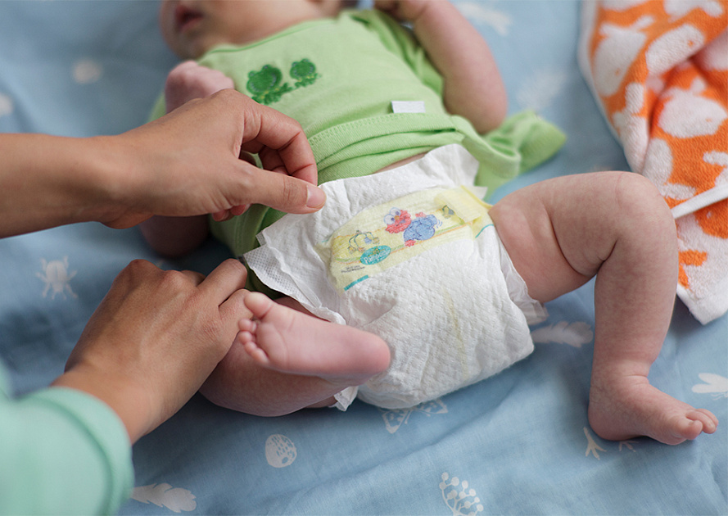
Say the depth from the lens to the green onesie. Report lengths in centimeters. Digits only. 39.0
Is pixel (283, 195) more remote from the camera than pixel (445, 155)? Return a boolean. false
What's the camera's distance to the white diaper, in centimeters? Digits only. 34.3
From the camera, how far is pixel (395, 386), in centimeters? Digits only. 34.7
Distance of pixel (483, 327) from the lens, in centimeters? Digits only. 34.5
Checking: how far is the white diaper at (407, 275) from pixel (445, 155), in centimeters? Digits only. 9.0
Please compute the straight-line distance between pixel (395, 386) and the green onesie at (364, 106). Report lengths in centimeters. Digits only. 16.3
